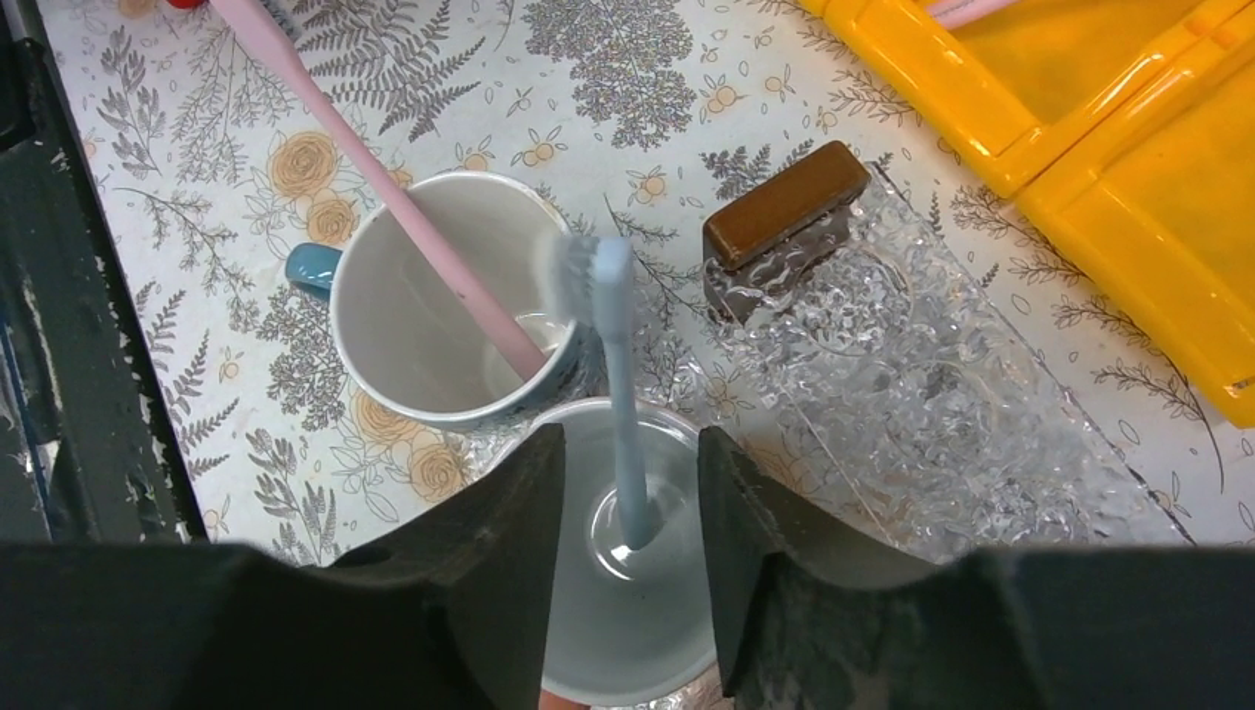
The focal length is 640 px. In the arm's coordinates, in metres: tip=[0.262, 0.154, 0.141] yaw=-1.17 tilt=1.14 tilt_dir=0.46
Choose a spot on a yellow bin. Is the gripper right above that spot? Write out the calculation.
Yellow bin: at (1109, 126)
Spot straight below the gripper: (649, 459)
Gap right in the picture ≈ 0.167 m
Gap up in the picture ≈ 0.123 m
Picture right, in the arm's axes = (cos(yaw), sin(yaw)) = (cos(-1.17), sin(-1.17)) = (0.390, -0.921)
Picture up, in the arm's axes = (-sin(yaw), cos(yaw)) = (0.921, 0.390)
Move = gap right * picture right + gap up * picture up = 0.167 * (0.390, -0.921) + 0.123 * (0.921, 0.390) = (0.178, -0.106) m
Goal = tip + move = (0.262, 0.154) + (0.178, -0.106) = (0.440, 0.048) m
Distance to move = sqrt(0.178^2 + (-0.106)^2) = 0.207 m
Lined up (within 0.02 m)? 0.207 >= 0.02, so no
